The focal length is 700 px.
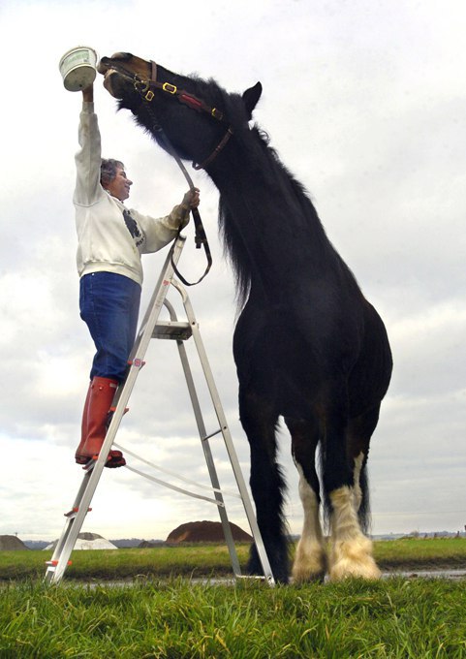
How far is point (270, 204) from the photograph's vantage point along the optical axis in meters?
4.55

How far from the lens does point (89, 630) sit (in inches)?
98.7

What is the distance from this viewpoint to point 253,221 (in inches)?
177

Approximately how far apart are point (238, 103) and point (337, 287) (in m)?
1.39

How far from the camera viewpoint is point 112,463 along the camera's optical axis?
416cm

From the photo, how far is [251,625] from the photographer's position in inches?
94.1

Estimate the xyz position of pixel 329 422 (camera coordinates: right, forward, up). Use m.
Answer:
(0.63, 4.53, -0.60)

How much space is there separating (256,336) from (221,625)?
2.50 m

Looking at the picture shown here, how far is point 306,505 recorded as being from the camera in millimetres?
4941

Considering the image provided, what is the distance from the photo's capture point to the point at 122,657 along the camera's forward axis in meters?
2.14

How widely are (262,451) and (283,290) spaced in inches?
42.9

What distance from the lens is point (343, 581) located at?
392 centimetres

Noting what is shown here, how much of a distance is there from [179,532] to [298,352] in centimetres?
759

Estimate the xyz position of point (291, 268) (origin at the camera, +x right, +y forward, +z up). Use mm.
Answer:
(383, 4578, 398)

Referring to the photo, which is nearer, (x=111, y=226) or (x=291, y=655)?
(x=291, y=655)

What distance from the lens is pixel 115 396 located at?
430 cm

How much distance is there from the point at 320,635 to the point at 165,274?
2.66 metres

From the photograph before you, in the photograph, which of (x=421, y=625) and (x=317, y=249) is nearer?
(x=421, y=625)

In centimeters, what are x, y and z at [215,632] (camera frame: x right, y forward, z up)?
(-6, 226, -98)

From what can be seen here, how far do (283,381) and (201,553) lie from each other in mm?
3823

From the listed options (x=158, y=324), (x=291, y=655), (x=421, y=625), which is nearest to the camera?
(x=291, y=655)

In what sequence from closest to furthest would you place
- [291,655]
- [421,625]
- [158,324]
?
[291,655] < [421,625] < [158,324]

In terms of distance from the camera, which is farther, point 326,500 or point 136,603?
point 326,500
